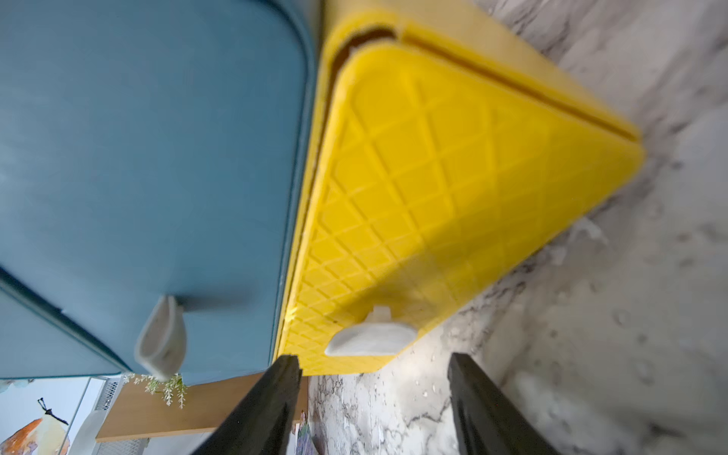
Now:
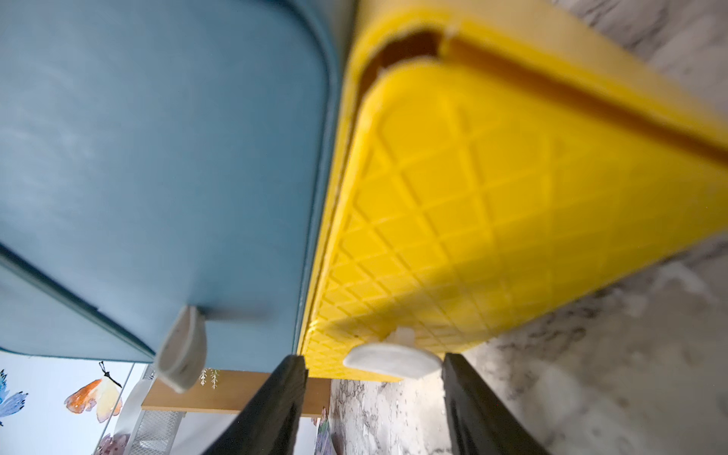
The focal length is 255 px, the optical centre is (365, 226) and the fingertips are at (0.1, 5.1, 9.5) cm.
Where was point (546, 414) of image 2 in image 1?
[500, 359]
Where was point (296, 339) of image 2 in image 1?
[276, 325]
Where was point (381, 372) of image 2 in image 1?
[362, 355]
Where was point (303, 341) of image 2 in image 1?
[282, 332]
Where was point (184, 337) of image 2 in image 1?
[164, 325]
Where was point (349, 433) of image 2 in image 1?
[330, 430]
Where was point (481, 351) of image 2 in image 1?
[448, 320]
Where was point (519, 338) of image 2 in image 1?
[476, 301]
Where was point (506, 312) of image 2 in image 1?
[469, 279]
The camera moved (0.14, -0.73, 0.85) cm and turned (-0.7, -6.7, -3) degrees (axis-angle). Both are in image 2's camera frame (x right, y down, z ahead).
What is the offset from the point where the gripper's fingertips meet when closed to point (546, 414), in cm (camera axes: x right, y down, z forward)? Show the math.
Same point in image 1: (500, 359)
Lens distortion: small
Without the rotation = (500, 359) rotated by (0.7, 6.7, 3) degrees = (532, 372)
Shift in y = 372 - 414 = -42 px
Pixels from centre = 372 - 226 = 146 px
Depth = (focal length * move down - pixels from centre * move ahead) / shift = (255 * (-0.73) - 146 * 0.85) / (-42) = (-186.15 - 124.1) / (-42) = -310.25 / (-42) = 7.4 cm
Right of the camera ~ 5.2 cm
Down from the camera ~ 5.1 cm
Offset = (right, down, depth) - fingertips = (5.2, 5.1, 7.4) - (0.1, 5.1, 9.5) = (5.1, 0.0, -2.1) cm
Between the fingers? no
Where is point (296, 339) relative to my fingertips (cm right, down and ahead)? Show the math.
Same point in image 1: (276, 325)
Lens distortion: small
Without the rotation = (276, 325) rotated by (0.7, 6.7, 3) degrees = (304, 314)
Shift in y = 314 - 339 = -25 px
Pixels from centre = 314 - 226 = 88 px
Depth = (focal length * move down - pixels from centre * move ahead) / shift = (255 * (-0.73) - 88 * 0.85) / (-25) = (-186.15 - 74.8) / (-25) = -260.95 / (-25) = 10.4 cm
Right of the camera ~ -2.8 cm
Down from the camera ~ 4.3 cm
Offset = (right, down, depth) - fingertips = (-2.8, 4.3, 10.4) - (0.1, 5.1, 9.5) = (-2.9, -0.8, 0.9) cm
Between the fingers? maybe
